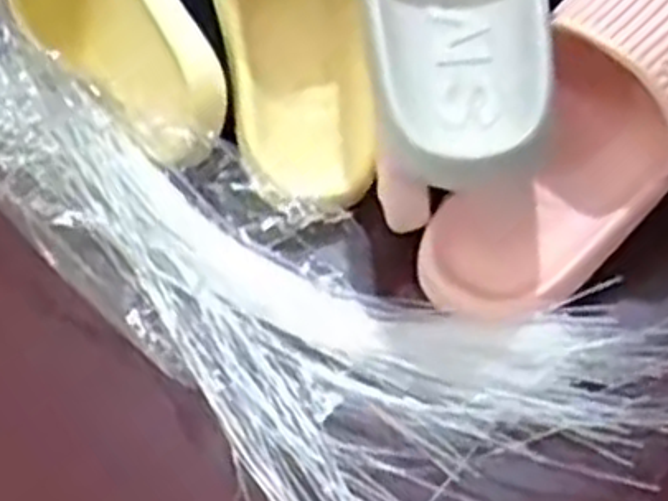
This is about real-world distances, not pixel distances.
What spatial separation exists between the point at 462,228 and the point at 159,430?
185 millimetres

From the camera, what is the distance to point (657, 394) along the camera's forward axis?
0.508 meters

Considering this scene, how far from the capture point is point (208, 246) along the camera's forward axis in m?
0.562

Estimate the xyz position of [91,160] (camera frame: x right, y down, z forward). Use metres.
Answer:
(-0.136, -0.050, 0.581)

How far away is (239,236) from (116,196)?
0.243ft

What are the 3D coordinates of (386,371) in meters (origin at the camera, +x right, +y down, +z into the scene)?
(0.026, 0.060, 0.513)

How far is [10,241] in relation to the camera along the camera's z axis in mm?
585

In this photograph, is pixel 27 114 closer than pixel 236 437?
No

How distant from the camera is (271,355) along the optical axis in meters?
0.528

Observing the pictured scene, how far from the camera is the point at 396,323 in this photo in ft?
1.730

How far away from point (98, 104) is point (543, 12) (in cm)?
24.7

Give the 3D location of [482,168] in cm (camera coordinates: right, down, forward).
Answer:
(7.0, -3.8, 48.9)

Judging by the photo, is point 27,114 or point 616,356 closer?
point 616,356

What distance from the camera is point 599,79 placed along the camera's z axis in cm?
56.0

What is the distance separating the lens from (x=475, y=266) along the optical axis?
0.539 m

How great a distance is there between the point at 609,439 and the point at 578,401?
0.023 m

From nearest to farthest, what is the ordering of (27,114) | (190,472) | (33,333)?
(190,472) → (33,333) → (27,114)

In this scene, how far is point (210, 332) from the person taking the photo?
535mm

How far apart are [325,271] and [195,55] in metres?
0.141

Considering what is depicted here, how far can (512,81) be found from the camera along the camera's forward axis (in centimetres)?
51.2

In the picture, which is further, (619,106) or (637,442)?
(619,106)

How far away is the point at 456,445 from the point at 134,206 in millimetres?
219

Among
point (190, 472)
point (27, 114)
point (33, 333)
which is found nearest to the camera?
point (190, 472)
